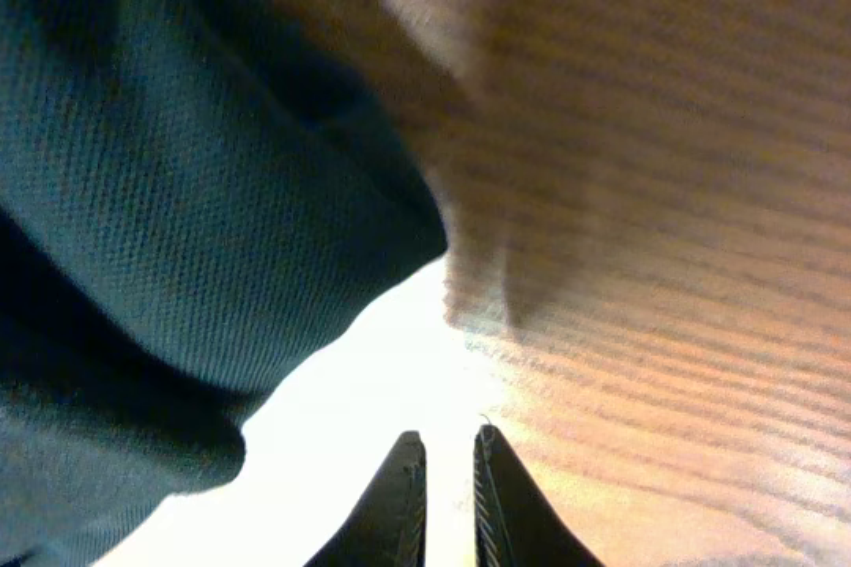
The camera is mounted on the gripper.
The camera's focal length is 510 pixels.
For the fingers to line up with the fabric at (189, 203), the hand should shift 3.7 centimetres to the left.
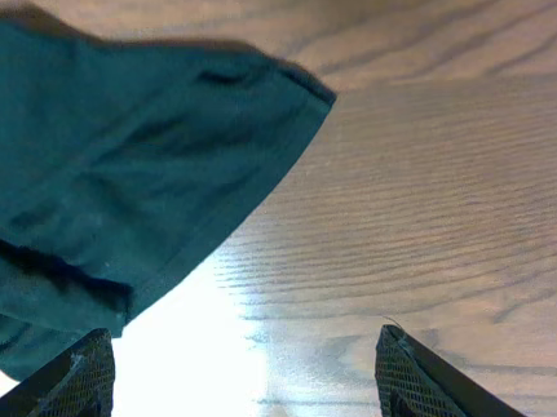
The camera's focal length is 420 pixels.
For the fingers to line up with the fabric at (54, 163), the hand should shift 13.2 centimetres to the left.
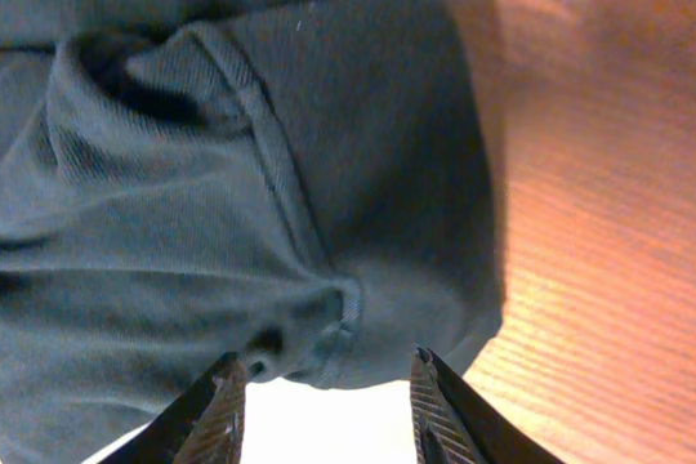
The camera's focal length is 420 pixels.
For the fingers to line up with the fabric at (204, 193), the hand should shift 5.0 centimetres to the left.
